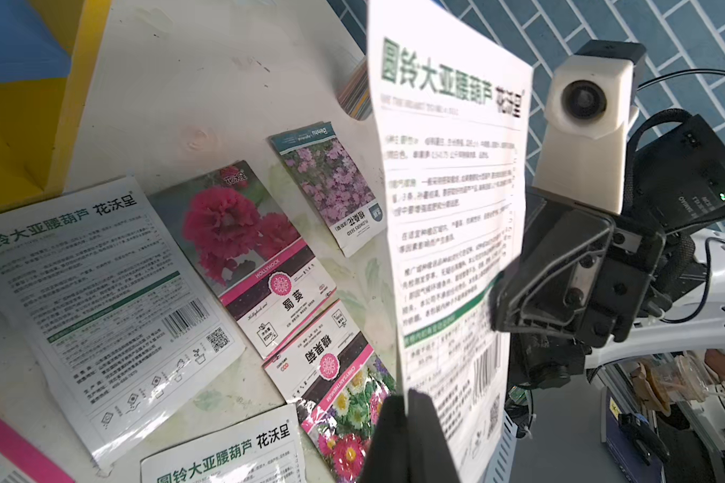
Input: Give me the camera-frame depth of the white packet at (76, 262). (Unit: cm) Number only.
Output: 26.3
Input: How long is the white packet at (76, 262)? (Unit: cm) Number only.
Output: 17.4
